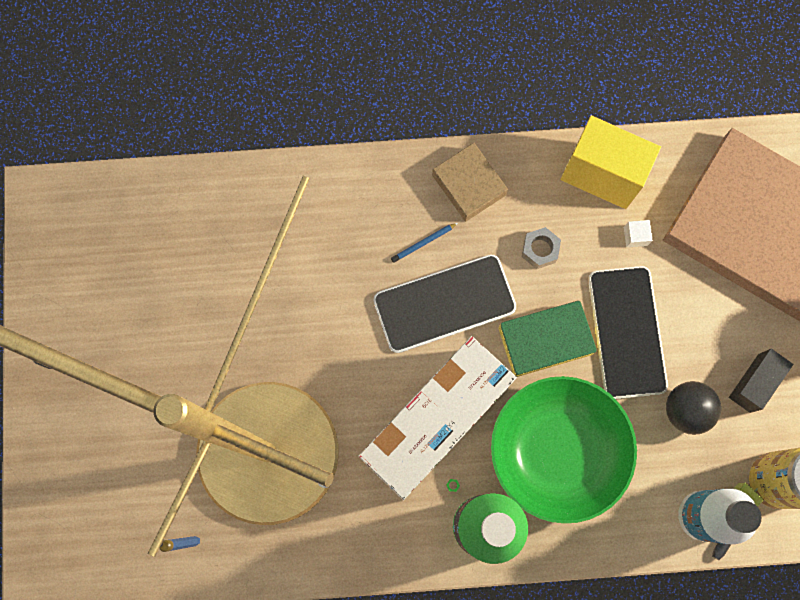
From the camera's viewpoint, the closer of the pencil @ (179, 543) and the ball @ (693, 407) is the pencil.
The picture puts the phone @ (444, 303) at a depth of 113cm.
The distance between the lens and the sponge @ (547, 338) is 110cm.
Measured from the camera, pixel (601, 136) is 109cm away.
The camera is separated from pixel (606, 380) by 111cm.
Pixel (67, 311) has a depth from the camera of 114cm.
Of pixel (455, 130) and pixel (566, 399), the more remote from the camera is pixel (455, 130).
